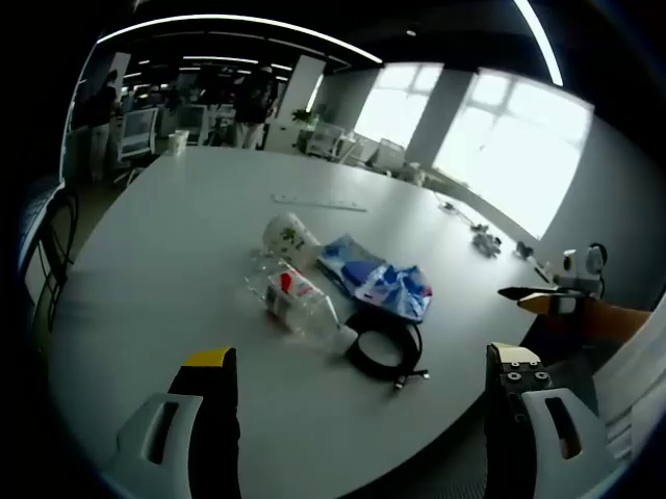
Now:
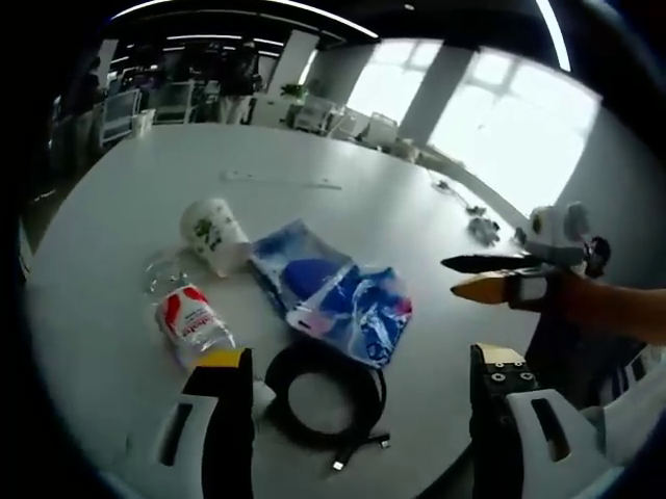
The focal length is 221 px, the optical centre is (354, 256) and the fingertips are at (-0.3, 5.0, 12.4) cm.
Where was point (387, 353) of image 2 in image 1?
[420, 319]
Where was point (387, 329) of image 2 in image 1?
[419, 303]
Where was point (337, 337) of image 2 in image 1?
[390, 303]
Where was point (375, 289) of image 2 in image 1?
[407, 279]
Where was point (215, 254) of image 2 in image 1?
[299, 252]
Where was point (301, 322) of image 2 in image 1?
[365, 295]
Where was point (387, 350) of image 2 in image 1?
[420, 317]
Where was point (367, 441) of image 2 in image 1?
[413, 373]
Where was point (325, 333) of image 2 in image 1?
[381, 301]
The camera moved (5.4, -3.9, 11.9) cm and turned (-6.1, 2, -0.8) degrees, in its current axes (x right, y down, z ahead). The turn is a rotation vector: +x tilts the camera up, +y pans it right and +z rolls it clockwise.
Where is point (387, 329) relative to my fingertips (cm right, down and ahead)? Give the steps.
In image 1: (419, 303)
Lens distortion: small
With the camera's turn undone = (419, 303) rotated by (6.1, -2, 0.8) degrees = (409, 279)
Shift in y = 279 - 329 = -50 px
Pixels from centre = 279 - 256 = 23 px
Depth = (focal length × move down - pixels from centre × move ahead) / shift = (221 × (-3.9) - 23 × 11.9) / (-50) = (-861.9 - 273.7) / (-50) = -1135.6 / (-50) = 22.7 cm
Right of the camera ≈ 3.6 cm
Down from the camera ≈ 7.9 cm
From the fingertips = (right, down, depth) - fingertips = (3.6, 7.9, 22.7) - (-0.3, 5.0, 12.4) = (3.9, 2.9, 10.3) cm
Between the fingers? no
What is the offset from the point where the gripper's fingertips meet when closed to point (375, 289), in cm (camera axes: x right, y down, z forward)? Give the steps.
In image 1: (407, 279)
Lens distortion: small
With the camera's turn undone = (407, 279) rotated by (6.1, -2, 0.8) degrees = (398, 256)
Shift in y = 256 - 289 = -33 px
Pixels from centre = 256 - 256 = 0 px
Depth = (focal length × move down - pixels from centre × move ahead) / shift = (221 × (-3.9) - 0 × 11.9) / (-33) = (-861.9 - 0) / (-33) = -861.9 / (-33) = 26.1 cm
Right of the camera = (x - centre x) × depth / focal length = (375 - 354) × 26.1 / 221 = 2.5 cm
Down from the camera = (y - centre y) × depth / focal length = (289 - 256) × 26.1 / 221 = 3.9 cm
From the fingertips = (right, down, depth) - fingertips = (2.5, 3.9, 26.1) - (-0.3, 5.0, 12.4) = (2.8, -1.1, 13.7) cm
Between the fingers? no
